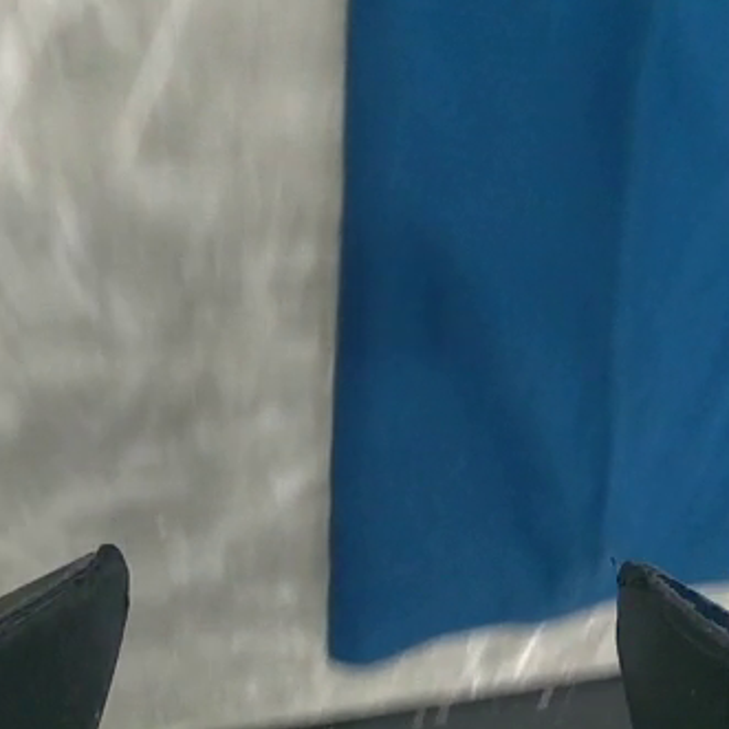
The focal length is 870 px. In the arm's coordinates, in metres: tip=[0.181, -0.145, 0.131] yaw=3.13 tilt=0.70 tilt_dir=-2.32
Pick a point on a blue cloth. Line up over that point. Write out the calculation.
Blue cloth: at (584, 122)
Where the gripper would land: (171, 392)
Offset right in the picture ~ 0.134 m
Offset up in the picture ~ 0.075 m
Picture right, in the arm's axes = (cos(yaw), sin(yaw)) = (cos(3.13), sin(3.13)) = (-1.000, 0.012)
Picture up, in the arm's axes = (-sin(yaw), cos(yaw)) = (-0.012, -1.000)
Move = offset right * picture right + offset up * picture up = 0.134 * (-1.000, 0.012) + 0.075 * (-0.012, -1.000) = (-0.135, -0.073) m
Target = tip + move = (0.181, -0.145) + (-0.135, -0.073) = (0.046, -0.218) m
Distance to move = sqrt((-0.135)**2 + (-0.073)**2) = 0.153 m
Already lined up (within 0.02 m)? 0.153 >= 0.02, so no
